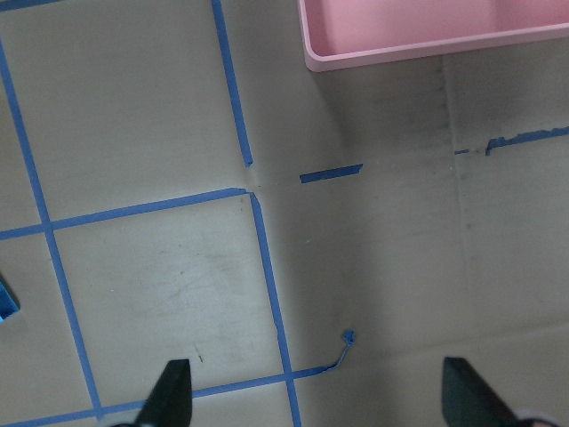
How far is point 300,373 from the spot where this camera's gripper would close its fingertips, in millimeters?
380

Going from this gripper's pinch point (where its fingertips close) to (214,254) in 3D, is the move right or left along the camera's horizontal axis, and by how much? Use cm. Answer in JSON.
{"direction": "left", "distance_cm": 9.8}

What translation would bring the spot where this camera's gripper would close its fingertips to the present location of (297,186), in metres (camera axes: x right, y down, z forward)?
(0.000, -0.091, 0.319)

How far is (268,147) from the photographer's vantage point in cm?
47.1

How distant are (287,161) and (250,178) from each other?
1.86 inches

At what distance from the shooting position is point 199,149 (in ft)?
1.539

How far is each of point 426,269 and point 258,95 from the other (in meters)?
0.286

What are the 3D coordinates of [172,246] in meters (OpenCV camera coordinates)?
(-0.135, 0.037, 0.484)

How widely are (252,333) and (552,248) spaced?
1.248 ft

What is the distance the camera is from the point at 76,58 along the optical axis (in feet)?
1.472

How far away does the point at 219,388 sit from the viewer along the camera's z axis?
20.21 inches

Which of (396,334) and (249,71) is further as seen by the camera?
(396,334)

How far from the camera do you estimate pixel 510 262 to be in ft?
1.652

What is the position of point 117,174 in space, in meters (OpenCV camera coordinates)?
(-0.192, -0.046, 0.469)

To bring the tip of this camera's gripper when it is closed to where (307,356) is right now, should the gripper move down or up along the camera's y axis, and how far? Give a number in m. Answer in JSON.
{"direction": "down", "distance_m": 0.117}

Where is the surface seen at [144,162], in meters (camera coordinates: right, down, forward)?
(-0.162, -0.060, 0.469)

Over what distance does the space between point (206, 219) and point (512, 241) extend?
1.209ft

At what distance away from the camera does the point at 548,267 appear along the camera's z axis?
1.660 ft

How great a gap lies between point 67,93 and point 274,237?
0.281 m

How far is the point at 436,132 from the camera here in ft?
1.562

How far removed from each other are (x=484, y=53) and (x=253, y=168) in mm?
292

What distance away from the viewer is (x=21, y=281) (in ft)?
1.586

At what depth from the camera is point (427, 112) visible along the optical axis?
47.2 cm

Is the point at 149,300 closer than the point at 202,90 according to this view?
No
